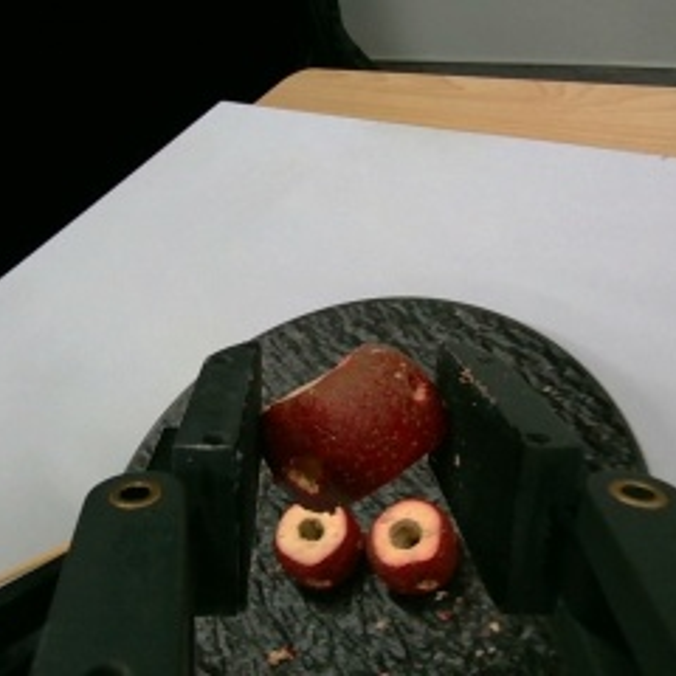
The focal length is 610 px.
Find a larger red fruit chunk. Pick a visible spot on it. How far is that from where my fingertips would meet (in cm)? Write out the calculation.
Where the fingertips would meet: at (345, 384), depth ~ 11.2 cm
Larger red fruit chunk: at (350, 423), depth ~ 8.8 cm
Forward = object depth - fingertip depth = 8.8 - 11.2 = -2.4 cm
Right of the fingertips ~ -0.1 cm
Down from the fingertips ~ 0.4 cm
Total distance = sqrt(forward**2 + right**2 + down**2) = sqrt((-2.4)**2 + (-0.1)**2 + 0.4**2) = 2.4 cm
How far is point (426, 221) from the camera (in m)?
0.356
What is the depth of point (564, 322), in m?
0.271
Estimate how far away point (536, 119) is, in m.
0.405
